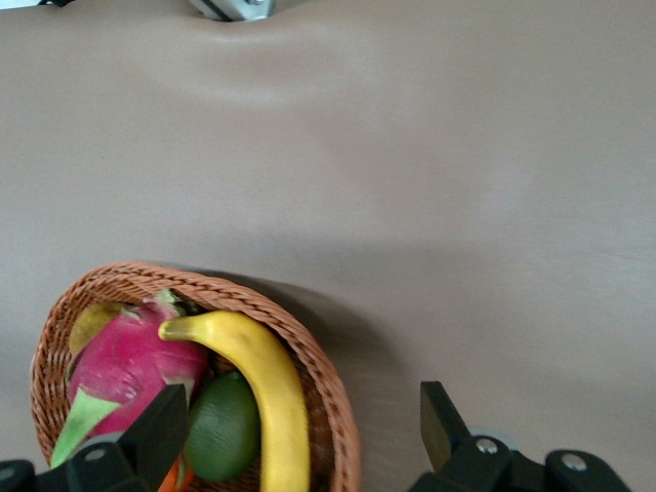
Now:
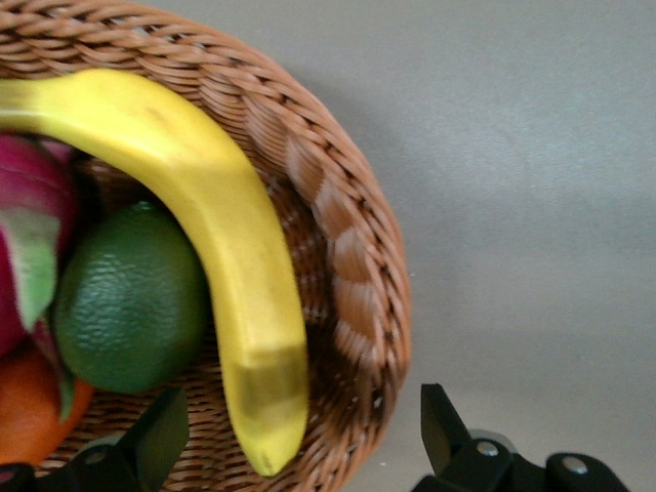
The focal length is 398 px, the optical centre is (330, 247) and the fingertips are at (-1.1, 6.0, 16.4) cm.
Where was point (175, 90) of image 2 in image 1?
[257, 320]
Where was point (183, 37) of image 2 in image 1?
[260, 305]
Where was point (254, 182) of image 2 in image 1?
[288, 374]
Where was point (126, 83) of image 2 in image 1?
[233, 320]
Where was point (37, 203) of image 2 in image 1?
[186, 373]
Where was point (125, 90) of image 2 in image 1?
[231, 324]
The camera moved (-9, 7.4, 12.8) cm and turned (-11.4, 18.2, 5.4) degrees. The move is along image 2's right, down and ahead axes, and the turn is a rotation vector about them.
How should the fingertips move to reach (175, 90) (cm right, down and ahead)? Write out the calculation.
Same point in image 1: (257, 320)
Lens distortion: small
With the camera's turn undone = (257, 320) rotated by (11.4, -18.2, -5.4) degrees = (120, 257)
Parallax in y = 257 - 90 = 167 px
Pixels from centre = 257 - 247 = 10 px
Depth = (focal length * move down - pixels from centre * move ahead) / parallax = (398 * 7.4 - 10 * 12.8) / 167 = (2945.2 - 128) / 167 = 2817.2 / 167 = 16.9 cm
Right of the camera = (x - centre x) * depth / focal length = (175 - 330) * 16.9 / 398 = -6.6 cm
Down from the camera = (y - centre y) * depth / focal length = (90 - 247) * 16.9 / 398 = -6.7 cm
Offset = (right, down, depth) - fingertips = (-6.6, -6.7, 16.9) - (-1.1, 6.0, 16.4) = (-5.5, -12.7, 0.5) cm
Between the fingers? no
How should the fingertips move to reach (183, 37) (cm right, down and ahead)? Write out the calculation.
Same point in image 1: (260, 305)
Lens distortion: small
With the camera's turn undone = (260, 305) rotated by (11.4, -18.2, -5.4) degrees = (121, 240)
Parallax in y = 240 - 37 = 203 px
Pixels from centre = 240 - 247 = -7 px
Depth = (focal length * move down - pixels from centre * move ahead) / parallax = (398 * 7.4 - (-7) * 12.8) / 203 = (2945.2 - (-89.6)) / 203 = 3034.8 / 203 = 14.9 cm
Right of the camera = (x - centre x) * depth / focal length = (183 - 330) * 14.9 / 398 = -5.5 cm
Down from the camera = (y - centre y) * depth / focal length = (37 - 247) * 14.9 / 398 = -7.9 cm
Offset = (right, down, depth) - fingertips = (-5.5, -7.9, 14.9) - (-1.1, 6.0, 16.4) = (-4.4, -13.9, -1.5) cm
Between the fingers? no
